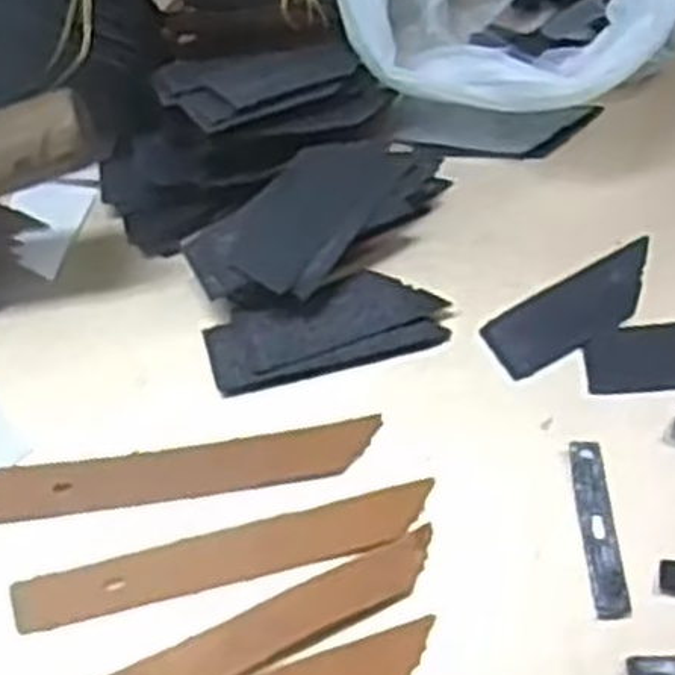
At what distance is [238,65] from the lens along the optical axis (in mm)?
394

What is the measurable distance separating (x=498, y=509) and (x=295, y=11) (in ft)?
0.633

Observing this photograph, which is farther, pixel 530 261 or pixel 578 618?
pixel 530 261

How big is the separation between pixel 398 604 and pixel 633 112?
19.7cm

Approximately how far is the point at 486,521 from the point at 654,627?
2.24 inches

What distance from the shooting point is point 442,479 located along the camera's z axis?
1.139ft

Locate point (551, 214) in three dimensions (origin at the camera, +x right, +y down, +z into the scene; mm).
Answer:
(73, -42, 392)

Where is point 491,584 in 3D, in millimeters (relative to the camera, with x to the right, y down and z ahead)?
(45, 72, 330)

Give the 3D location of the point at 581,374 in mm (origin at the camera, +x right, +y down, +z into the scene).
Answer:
(78, 12, 361)

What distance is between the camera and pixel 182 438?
360 mm

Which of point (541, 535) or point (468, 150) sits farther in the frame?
point (468, 150)

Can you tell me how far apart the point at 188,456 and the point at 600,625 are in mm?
134

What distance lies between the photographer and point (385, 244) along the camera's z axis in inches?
15.18

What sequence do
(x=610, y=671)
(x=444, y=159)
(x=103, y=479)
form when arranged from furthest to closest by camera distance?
(x=444, y=159), (x=103, y=479), (x=610, y=671)

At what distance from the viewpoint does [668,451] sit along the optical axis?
34.6 cm

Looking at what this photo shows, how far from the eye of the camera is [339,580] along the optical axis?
33.6cm

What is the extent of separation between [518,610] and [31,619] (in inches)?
5.58

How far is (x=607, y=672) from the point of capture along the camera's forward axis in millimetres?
316

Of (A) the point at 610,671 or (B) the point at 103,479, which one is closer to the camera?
(A) the point at 610,671

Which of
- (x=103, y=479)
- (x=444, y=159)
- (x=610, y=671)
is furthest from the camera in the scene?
(x=444, y=159)

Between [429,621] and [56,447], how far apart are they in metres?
0.128

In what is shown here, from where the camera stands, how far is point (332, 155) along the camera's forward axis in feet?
1.227
